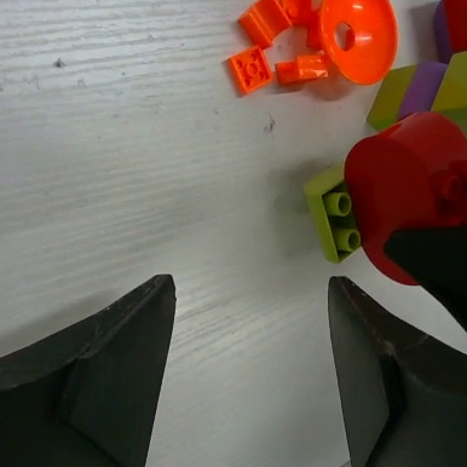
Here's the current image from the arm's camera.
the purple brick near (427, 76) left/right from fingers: Right 7.8 centimetres.
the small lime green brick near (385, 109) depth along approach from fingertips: 11.4 centimetres.
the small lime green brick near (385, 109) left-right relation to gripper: Right.
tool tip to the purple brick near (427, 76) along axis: 11.6 centimetres.
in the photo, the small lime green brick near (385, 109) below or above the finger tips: Above.
